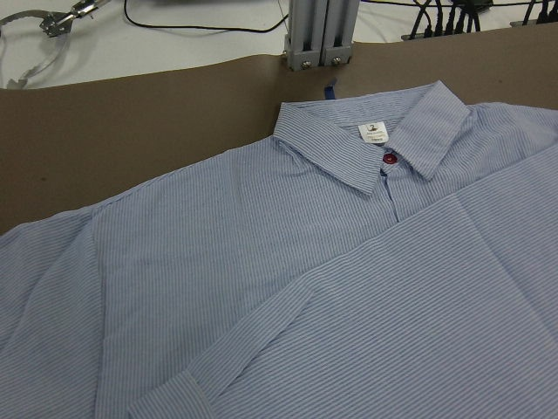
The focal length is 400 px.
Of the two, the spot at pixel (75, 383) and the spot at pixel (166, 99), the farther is the spot at pixel (166, 99).
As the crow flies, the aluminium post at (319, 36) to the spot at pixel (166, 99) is 7 inches.
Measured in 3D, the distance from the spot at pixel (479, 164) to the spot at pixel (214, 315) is 11 inches.
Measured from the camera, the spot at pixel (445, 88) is 16 inches away.
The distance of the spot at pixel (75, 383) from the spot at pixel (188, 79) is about 12 inches.
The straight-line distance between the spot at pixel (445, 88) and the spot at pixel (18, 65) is 23 inches.
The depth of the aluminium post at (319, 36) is 16 inches.
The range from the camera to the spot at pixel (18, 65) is 23 inches.
